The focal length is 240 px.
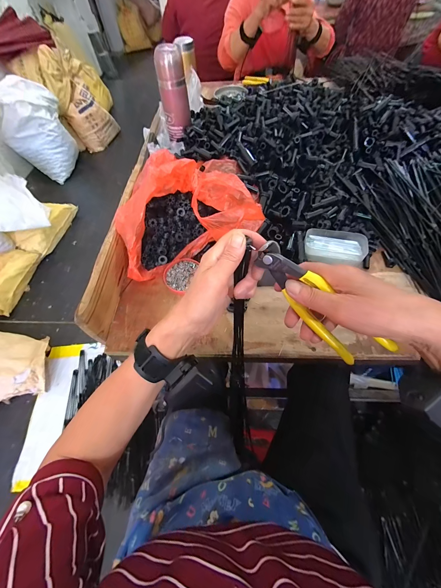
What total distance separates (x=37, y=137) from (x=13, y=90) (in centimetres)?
30.2

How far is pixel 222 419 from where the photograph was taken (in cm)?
47.6

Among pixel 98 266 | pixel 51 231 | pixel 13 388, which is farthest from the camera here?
pixel 51 231

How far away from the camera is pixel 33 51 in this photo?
1819mm

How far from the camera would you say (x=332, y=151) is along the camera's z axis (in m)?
0.588

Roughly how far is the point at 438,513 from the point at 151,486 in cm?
84.1

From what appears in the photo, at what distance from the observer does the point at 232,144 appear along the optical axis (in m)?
0.547

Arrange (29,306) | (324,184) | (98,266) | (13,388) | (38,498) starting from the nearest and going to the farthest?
(38,498) → (98,266) → (324,184) → (13,388) → (29,306)

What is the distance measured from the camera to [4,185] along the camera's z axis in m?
1.419

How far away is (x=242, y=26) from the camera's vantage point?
0.937 meters

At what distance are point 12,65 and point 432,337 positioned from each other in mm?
2979

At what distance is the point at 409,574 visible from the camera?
637 mm

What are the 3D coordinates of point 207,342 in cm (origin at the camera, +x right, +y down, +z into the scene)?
(-2.3, 8.5, 41.8)

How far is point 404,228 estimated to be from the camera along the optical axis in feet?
1.655

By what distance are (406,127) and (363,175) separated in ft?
0.515

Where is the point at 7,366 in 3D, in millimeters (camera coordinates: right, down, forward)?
(-996, 338, 1101)

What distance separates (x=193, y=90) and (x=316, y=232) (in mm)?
504

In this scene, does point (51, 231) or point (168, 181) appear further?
point (51, 231)

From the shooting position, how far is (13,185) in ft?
4.771

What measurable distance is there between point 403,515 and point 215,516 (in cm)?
76.1

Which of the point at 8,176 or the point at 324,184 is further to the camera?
the point at 8,176

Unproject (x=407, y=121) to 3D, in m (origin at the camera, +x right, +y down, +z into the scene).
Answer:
(0.474, -0.438, 0.597)

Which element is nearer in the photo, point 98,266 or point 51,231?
point 98,266
